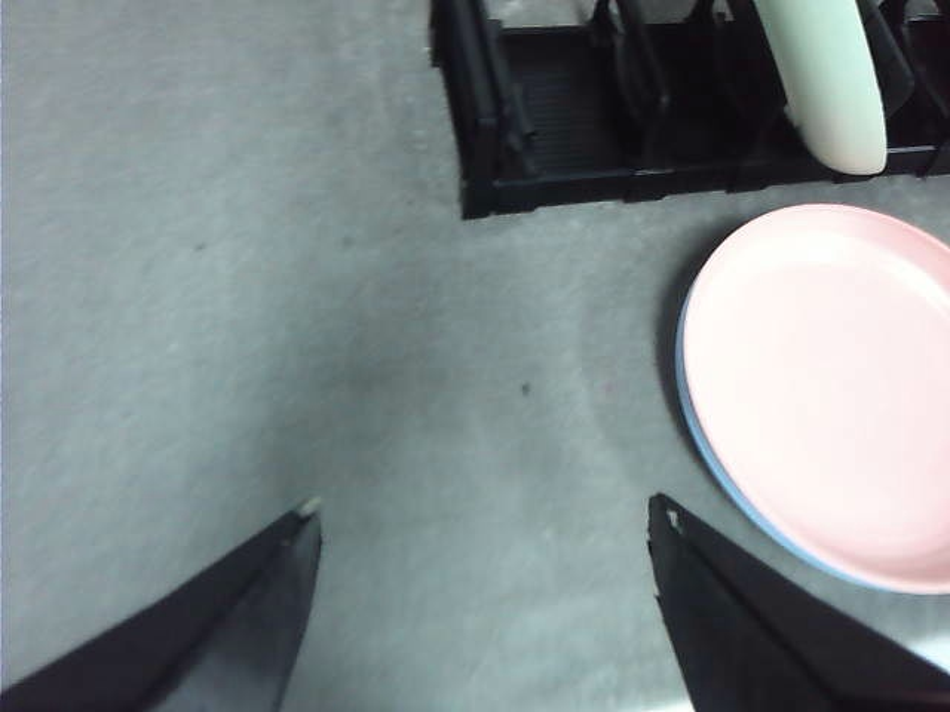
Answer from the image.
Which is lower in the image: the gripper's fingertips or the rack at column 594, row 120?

the gripper's fingertips

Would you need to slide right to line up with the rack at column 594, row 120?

yes

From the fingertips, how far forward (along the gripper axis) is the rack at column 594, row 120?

314 mm

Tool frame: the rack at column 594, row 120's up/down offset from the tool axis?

up: 62 mm

